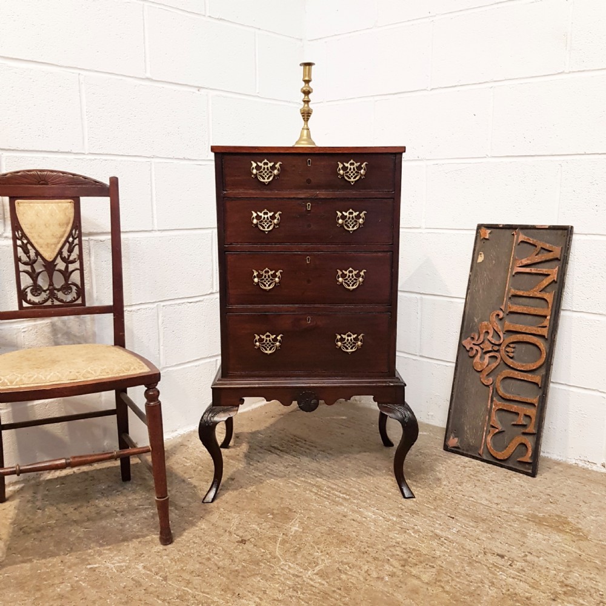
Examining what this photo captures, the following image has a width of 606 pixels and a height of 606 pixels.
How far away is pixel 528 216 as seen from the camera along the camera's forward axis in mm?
2121

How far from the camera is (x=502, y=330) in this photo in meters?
2.15

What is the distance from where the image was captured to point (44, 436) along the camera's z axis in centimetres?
200

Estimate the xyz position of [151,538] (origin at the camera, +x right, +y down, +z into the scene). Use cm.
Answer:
(-44, 69, 164)

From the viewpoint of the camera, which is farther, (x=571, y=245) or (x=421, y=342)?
(x=421, y=342)

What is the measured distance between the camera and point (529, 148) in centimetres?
208

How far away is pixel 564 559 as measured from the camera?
154 centimetres

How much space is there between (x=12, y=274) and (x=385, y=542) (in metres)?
1.46

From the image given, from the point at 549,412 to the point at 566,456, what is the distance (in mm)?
176

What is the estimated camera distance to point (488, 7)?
2.09 metres

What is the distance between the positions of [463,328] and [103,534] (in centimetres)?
149

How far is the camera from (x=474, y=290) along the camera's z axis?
2.24 m

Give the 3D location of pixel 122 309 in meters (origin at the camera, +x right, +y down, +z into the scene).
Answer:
(-0.59, 0.02, 1.86)

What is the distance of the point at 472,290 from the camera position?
7.36 feet

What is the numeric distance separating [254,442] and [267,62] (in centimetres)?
164

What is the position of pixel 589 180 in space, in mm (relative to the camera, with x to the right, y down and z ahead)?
(1003, -430, 1970)

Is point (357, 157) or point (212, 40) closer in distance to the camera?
point (357, 157)

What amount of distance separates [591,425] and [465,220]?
91 centimetres

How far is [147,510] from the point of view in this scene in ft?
5.86

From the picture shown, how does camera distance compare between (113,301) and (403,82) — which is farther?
(403,82)

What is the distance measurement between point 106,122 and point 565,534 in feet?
6.62
